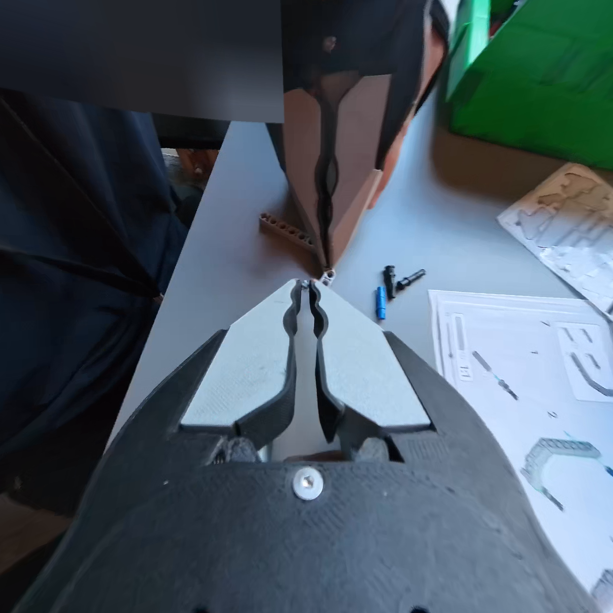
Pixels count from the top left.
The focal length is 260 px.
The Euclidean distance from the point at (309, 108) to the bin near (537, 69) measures 17.2 cm.
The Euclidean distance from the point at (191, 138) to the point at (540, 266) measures 39.7 cm.
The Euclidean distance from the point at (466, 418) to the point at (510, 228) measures 21.3 cm.
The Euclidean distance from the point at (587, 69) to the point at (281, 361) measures 27.9 cm.
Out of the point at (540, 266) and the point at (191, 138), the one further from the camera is the point at (191, 138).
